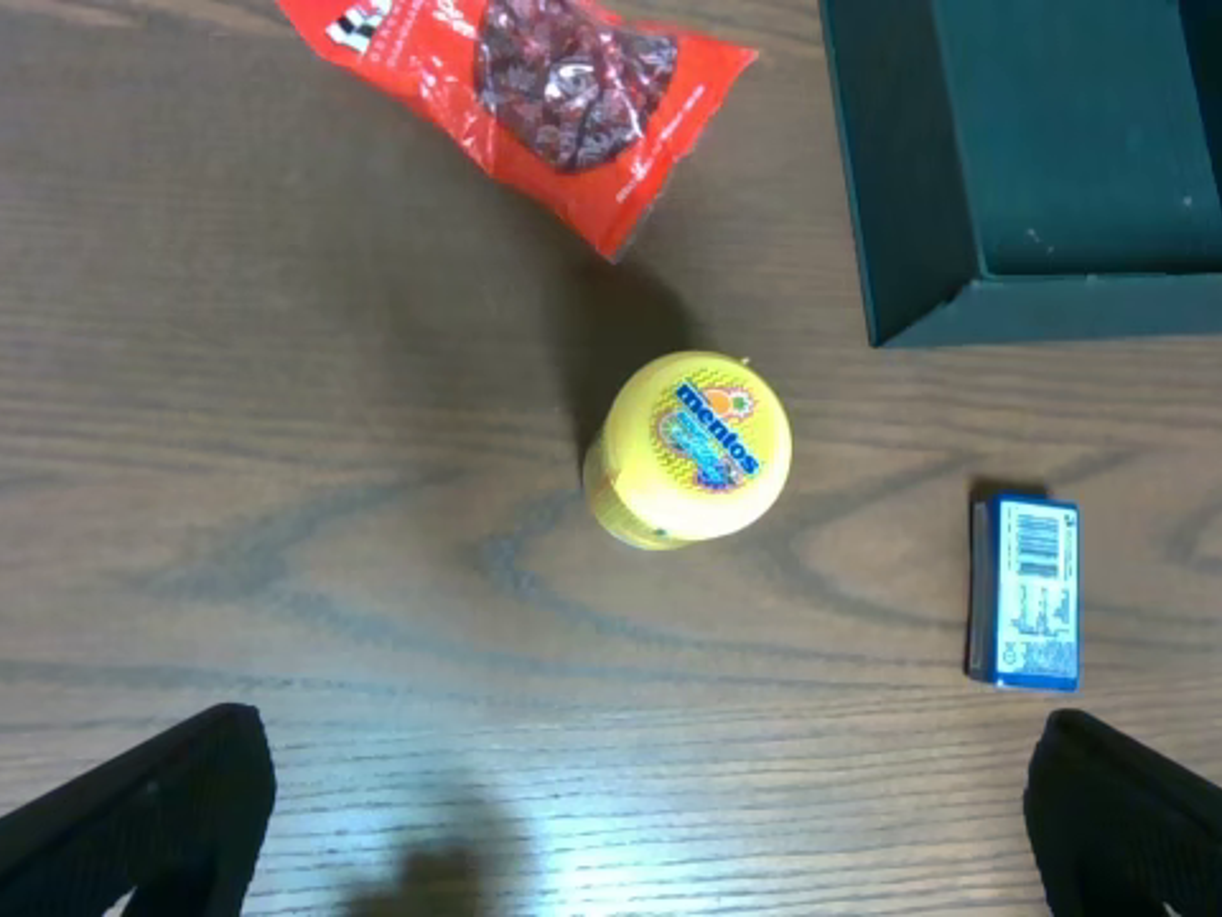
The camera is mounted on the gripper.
Prompt: How wide does the small blue box at (x=1024, y=526) measure? Roughly is fine. Say it as you would aloud.
Response: Four centimetres

Prompt: Can you estimate how far the small blue box at (x=1024, y=526) is from the red snack packet at (x=576, y=98)? Roughly is fine. Say it as you would aloud.
Response: Twenty-five centimetres

